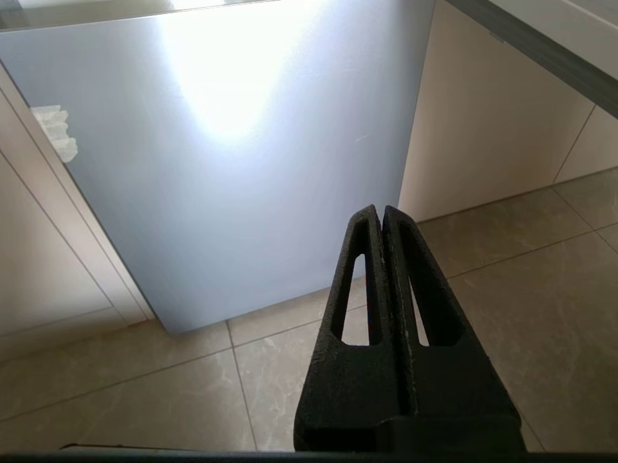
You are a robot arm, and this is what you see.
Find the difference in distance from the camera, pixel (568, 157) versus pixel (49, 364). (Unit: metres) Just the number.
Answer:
0.248
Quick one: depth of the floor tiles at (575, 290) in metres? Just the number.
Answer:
1.166
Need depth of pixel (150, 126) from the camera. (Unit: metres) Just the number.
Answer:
0.664
